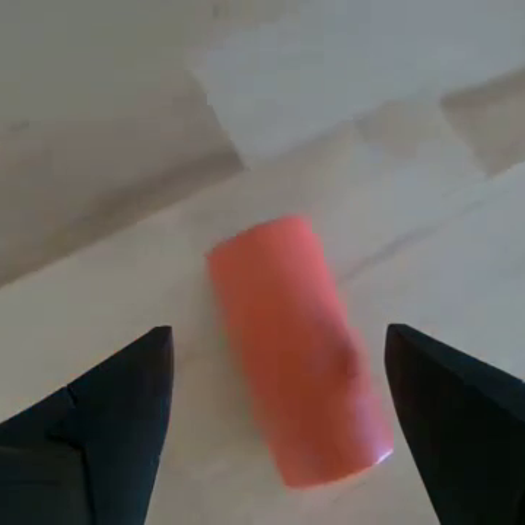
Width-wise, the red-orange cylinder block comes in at 34 mm.
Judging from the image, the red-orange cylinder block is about 70 mm long.
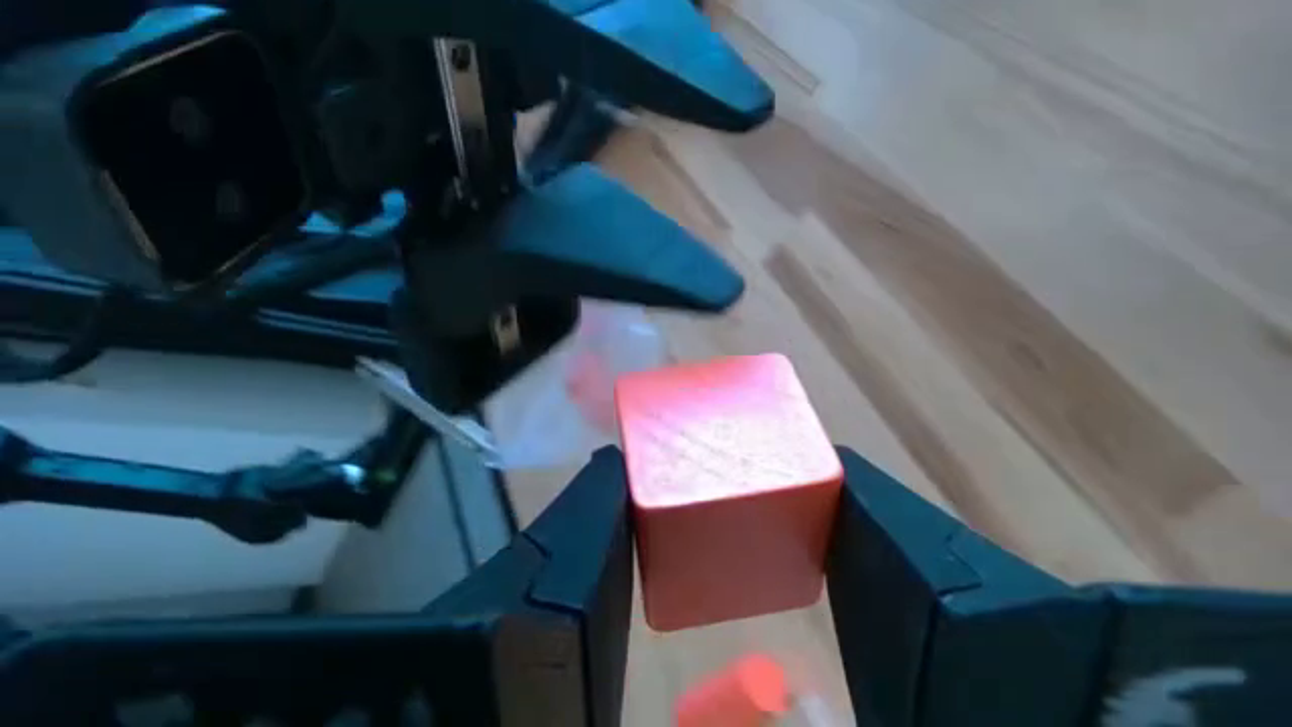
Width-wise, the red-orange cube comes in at 28 mm.
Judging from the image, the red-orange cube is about 41 mm long.
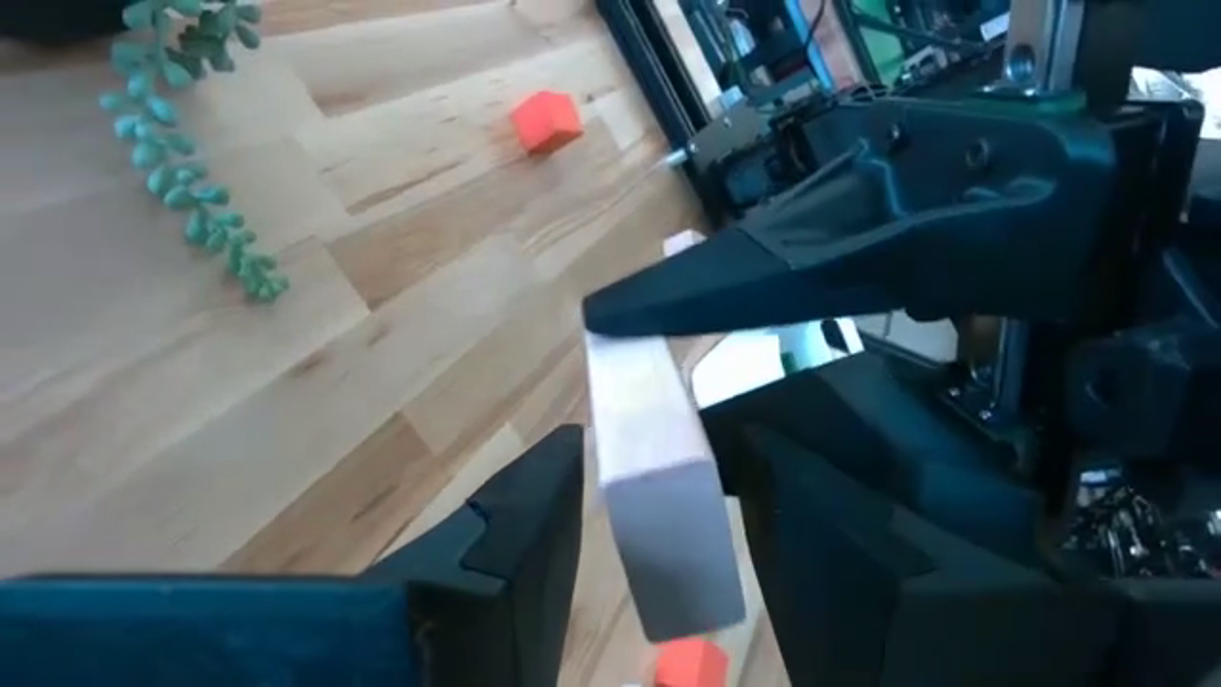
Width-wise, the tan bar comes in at 16 mm.
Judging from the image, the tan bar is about 52 mm long.
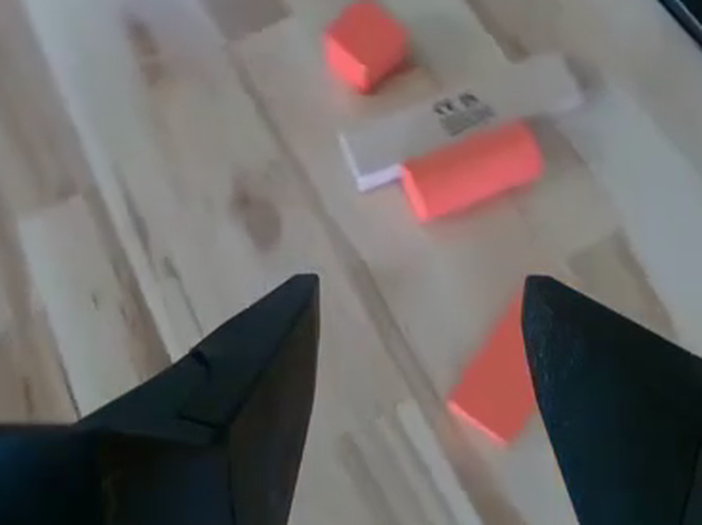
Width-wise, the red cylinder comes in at 31 mm.
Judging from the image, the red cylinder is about 65 mm long.
